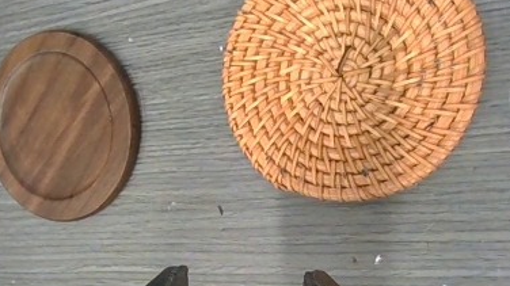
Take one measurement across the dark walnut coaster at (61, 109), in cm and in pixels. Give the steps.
Actual span ≈ 8.8 cm
Opposite edges: (62, 31), (62, 220)
Apparent span = 220 - 31 = 189 px
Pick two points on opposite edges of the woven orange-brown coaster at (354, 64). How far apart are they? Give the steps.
Actual span ≈ 9.8 cm
Opposite edges: (224, 68), (484, 68)
Apparent span = 484 - 224 = 260 px
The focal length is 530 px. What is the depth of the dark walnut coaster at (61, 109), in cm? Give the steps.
Depth = focal length * actual span / apparent span = 530 * 8.8 / 189 = 24.7 cm
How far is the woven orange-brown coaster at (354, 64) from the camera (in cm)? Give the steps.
Depth = focal length * actual span / apparent span = 530 * 9.8 / 260 = 20.0 cm
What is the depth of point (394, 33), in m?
0.19
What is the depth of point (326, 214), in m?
0.21
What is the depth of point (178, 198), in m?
0.24
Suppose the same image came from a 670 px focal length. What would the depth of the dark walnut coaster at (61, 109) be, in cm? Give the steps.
Depth = focal length * actual span / apparent span = 670 * 8.8 / 189 = 31.2 cm
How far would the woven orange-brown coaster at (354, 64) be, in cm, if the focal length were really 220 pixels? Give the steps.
Depth = focal length * actual span / apparent span = 220 * 9.8 / 260 = 8.3 cm
